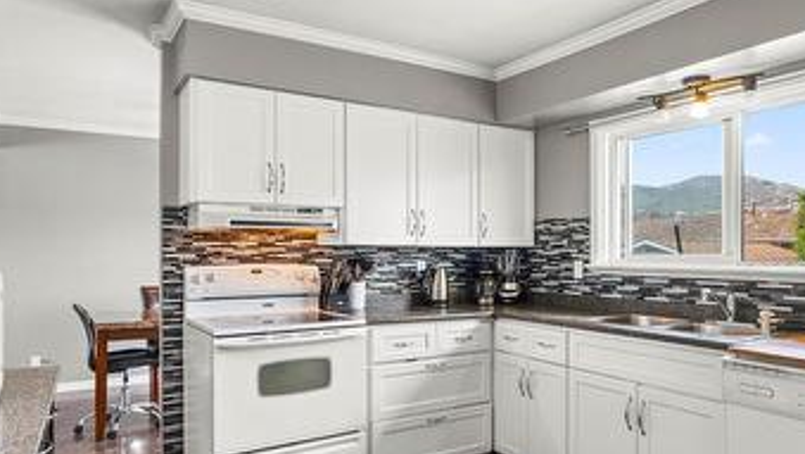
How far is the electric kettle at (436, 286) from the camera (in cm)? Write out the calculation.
Edge pixels: (436, 263), (436, 304)
Physical span ≈ 26.6 cm
Span in pixels = 304 - 263 = 41 px
Focal length ≈ 580 px
Depth = focal length * physical span / span in pixels = 580 * 26.6 / 41 = 376.3 cm
